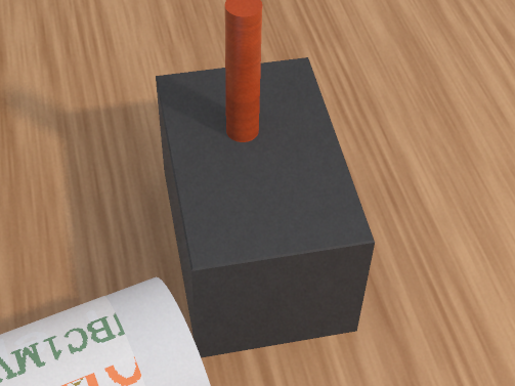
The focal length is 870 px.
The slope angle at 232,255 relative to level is 0°.
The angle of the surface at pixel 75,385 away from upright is 72°.
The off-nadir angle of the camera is 40°.
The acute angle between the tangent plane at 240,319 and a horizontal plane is 90°.
